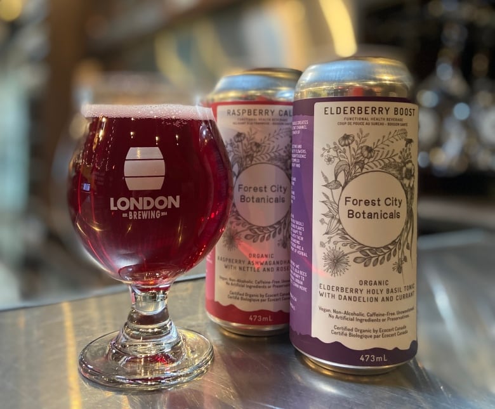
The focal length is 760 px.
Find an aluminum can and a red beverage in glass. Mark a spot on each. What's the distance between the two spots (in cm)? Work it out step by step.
Aluminum can: at (355, 215), depth ≈ 37.5 cm
Red beverage in glass: at (150, 230), depth ≈ 37.0 cm
Difference in the image plane ≈ 10.2 cm
Depth difference = 37.5 - 37.0 = 0.5 cm
Straight-line distance = sqrt(difference in the image plane^2 + depth difference^2) = sqrt(10.2^2 + 0.5^2) = 10.2 cm
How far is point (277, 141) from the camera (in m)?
0.417
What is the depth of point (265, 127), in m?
0.414
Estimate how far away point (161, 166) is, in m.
0.371
